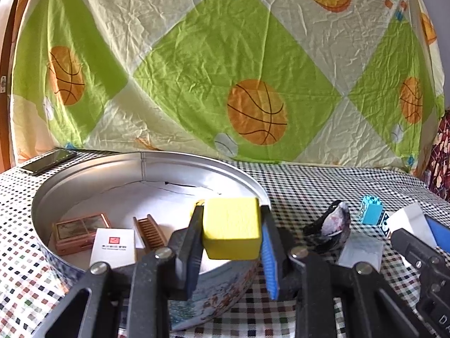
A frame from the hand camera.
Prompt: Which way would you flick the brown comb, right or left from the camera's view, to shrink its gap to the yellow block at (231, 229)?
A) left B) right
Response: B

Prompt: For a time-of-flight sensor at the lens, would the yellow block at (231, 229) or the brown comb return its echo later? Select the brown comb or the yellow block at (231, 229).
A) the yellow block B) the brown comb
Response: B

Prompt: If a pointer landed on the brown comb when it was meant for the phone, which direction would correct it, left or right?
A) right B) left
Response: B

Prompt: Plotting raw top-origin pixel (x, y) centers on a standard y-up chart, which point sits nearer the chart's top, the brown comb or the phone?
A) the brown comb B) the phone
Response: A

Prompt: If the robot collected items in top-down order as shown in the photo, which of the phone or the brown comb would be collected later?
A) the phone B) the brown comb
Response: B

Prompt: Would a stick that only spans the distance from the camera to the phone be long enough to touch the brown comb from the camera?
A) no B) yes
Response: B

